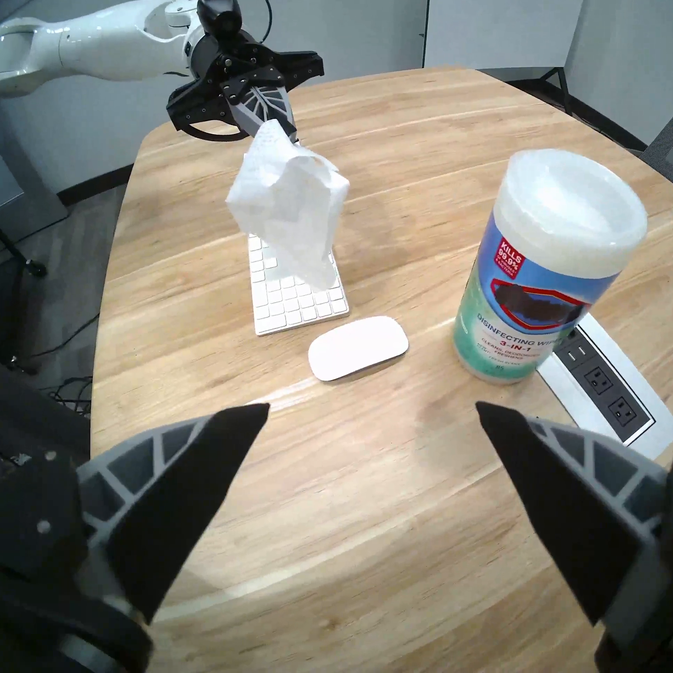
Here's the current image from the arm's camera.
If the image were rotated by two quarter turns, would the tall wipe canister sit on the left or right? Answer in JSON.
Answer: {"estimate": "left"}
Viewing this image upside down (turned, not mirrored), which side of the tall wipe canister is the glossy white mouse on, left or right? Answer in JSON.
Answer: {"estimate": "right"}
In pixel coordinates where y counts downward from the top row, which of the glossy white mouse or the tall wipe canister has the larger y value? Answer in JSON.
Answer: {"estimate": "the glossy white mouse"}
If the tall wipe canister were put where the glossy white mouse is and the glossy white mouse where the tall wipe canister is, would the glossy white mouse be moving away from the camera? Answer in JSON.
Answer: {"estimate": "no"}
